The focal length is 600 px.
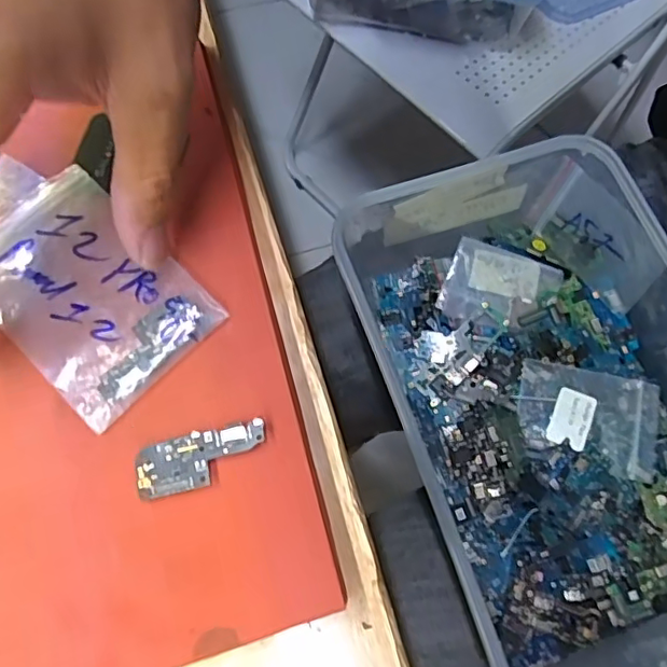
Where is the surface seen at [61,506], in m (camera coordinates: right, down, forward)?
(-0.086, 0.055, 0.201)

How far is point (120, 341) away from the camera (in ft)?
0.731

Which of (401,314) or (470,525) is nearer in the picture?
(470,525)

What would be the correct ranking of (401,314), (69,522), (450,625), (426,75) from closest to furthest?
(69,522) < (450,625) < (401,314) < (426,75)

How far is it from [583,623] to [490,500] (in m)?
0.071

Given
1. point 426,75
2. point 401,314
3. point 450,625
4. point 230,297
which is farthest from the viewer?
point 426,75

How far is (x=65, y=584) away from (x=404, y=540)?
7.50 inches

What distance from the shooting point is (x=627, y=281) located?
32.5cm

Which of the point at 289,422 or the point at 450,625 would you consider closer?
the point at 289,422

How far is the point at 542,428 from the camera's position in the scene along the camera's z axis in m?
0.329

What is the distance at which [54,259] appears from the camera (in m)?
0.231

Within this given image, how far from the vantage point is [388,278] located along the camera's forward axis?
358mm

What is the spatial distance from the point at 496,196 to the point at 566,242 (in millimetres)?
50

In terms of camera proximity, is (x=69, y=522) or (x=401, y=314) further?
(x=401, y=314)

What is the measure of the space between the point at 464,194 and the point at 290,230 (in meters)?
0.738

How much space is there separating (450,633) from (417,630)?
0.017m

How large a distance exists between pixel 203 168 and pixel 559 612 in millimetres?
270

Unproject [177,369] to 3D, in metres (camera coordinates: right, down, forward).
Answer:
(-0.055, 0.012, 0.219)

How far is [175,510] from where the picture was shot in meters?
0.204

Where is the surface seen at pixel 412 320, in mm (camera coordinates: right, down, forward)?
(46, -8, 353)

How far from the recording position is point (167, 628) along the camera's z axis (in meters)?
0.193

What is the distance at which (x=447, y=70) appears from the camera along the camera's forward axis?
634 mm

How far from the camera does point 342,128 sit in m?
1.094
